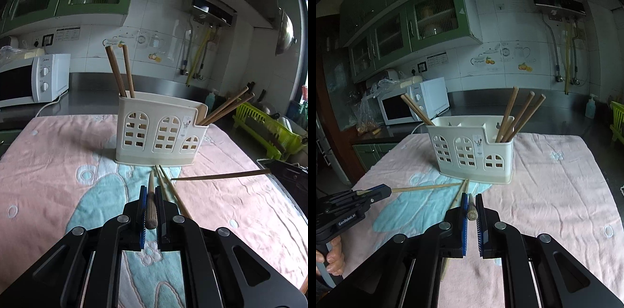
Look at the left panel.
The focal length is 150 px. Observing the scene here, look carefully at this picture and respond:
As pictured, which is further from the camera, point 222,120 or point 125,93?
point 222,120

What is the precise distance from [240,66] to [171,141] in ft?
3.72

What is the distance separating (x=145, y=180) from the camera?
28.4 cm

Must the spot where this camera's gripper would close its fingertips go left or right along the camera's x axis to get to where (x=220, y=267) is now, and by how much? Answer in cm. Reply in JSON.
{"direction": "right", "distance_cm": 3.6}

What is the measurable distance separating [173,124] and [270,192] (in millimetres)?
353

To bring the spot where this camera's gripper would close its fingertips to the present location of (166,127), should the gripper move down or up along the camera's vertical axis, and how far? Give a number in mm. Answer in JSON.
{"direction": "up", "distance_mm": 85}

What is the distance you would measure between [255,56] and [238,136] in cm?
79.6

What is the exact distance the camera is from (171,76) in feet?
3.26

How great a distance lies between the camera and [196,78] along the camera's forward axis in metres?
1.02

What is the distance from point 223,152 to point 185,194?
25.8 centimetres

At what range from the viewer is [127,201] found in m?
0.24

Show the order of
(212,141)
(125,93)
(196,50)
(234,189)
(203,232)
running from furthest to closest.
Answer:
(196,50), (212,141), (234,189), (125,93), (203,232)

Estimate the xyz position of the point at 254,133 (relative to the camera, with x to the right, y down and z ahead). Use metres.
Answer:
(0.539, -0.110, 0.643)

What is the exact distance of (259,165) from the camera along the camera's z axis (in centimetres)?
47.9

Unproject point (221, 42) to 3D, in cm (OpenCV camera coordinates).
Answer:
(55.1, -89.7, 83.7)

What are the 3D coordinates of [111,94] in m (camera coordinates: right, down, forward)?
(-0.259, -0.366, 0.810)

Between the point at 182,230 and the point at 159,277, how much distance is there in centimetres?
13.9

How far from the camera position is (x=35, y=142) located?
29.4 cm

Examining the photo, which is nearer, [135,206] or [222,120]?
[135,206]

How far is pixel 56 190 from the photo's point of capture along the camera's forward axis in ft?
0.69

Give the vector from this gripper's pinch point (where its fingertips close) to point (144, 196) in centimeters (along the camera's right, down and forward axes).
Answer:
(-0.5, -0.2, -2.6)

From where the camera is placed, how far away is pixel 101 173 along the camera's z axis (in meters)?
0.27

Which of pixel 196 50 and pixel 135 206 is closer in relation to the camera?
pixel 135 206

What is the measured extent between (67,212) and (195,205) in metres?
0.22

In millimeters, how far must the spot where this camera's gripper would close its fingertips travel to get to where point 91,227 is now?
125

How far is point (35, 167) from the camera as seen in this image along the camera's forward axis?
23.0 cm

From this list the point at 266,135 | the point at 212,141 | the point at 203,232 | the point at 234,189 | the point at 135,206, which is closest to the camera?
the point at 203,232
